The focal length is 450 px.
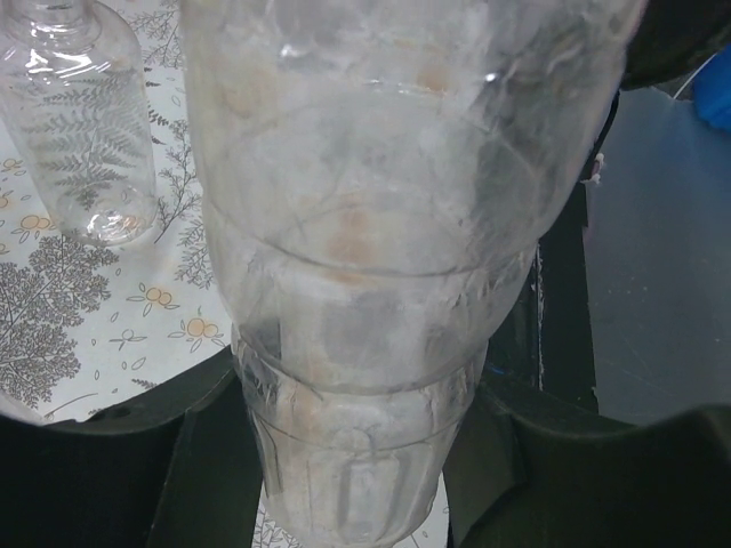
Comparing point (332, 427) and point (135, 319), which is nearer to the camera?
point (332, 427)

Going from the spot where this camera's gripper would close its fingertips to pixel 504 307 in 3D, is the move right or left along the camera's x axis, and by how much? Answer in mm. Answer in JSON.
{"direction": "right", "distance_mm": 27}

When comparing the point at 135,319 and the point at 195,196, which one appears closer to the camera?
the point at 135,319

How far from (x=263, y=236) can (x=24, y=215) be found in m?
0.320

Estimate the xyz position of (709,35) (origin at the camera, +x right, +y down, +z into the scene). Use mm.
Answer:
(55, -37, 69)

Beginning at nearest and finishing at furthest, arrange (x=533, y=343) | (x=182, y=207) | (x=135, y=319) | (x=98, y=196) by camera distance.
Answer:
(x=98, y=196)
(x=135, y=319)
(x=182, y=207)
(x=533, y=343)

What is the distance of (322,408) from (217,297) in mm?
254

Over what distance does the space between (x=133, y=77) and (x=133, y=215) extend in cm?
10.2

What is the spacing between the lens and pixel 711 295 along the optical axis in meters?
0.485

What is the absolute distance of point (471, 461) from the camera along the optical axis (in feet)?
0.306

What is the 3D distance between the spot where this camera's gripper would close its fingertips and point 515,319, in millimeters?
279

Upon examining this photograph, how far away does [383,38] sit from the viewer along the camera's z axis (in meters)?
0.047

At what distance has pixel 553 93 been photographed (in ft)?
0.181

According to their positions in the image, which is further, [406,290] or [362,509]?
[362,509]

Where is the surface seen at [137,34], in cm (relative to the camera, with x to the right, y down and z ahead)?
(-20.0, -22.3, 40.5)

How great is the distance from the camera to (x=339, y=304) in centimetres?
6.3

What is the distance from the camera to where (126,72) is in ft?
0.706

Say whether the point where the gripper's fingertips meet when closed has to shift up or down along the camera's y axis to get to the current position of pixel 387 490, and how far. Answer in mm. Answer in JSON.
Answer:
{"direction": "down", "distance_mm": 28}

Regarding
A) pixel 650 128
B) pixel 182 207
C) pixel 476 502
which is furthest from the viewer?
pixel 650 128

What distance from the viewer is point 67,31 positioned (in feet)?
0.623

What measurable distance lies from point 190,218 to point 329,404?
293 millimetres

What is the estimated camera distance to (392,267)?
6.0 cm

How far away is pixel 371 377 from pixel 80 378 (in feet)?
0.852

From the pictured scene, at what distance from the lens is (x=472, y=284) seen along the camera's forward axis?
0.067m

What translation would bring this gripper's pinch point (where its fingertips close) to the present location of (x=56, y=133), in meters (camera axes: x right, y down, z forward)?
(-0.145, -0.089, 0.067)

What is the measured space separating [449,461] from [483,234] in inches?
2.86

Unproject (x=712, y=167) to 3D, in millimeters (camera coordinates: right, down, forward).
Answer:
(492, -153, 612)
